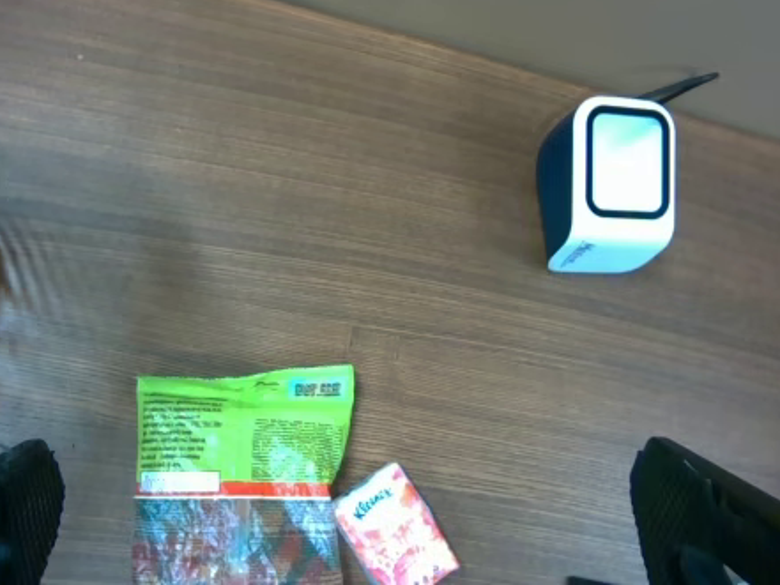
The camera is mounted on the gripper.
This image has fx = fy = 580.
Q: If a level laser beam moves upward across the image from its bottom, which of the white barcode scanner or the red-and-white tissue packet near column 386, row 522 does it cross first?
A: The red-and-white tissue packet
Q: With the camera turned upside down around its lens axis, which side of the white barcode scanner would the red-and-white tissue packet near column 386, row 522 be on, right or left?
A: Right
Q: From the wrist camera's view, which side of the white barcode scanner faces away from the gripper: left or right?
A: Right
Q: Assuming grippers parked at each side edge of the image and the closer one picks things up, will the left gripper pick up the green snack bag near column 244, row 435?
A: Yes
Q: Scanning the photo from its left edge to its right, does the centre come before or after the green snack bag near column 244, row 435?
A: After
